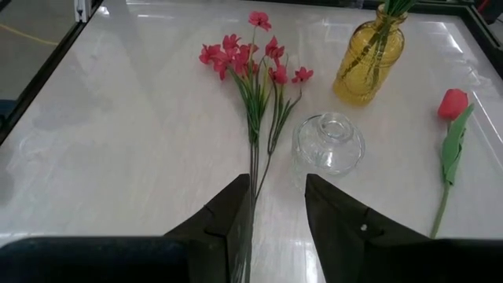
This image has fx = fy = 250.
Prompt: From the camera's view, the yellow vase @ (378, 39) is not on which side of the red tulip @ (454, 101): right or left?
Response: right

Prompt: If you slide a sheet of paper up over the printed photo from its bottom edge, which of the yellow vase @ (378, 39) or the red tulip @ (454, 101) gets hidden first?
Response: the red tulip

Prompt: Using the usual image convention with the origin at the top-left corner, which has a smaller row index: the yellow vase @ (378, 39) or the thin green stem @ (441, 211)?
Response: the yellow vase

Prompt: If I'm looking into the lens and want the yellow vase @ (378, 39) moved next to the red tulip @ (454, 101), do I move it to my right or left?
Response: left

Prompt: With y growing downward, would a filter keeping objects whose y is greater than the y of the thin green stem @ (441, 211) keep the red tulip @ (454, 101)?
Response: no

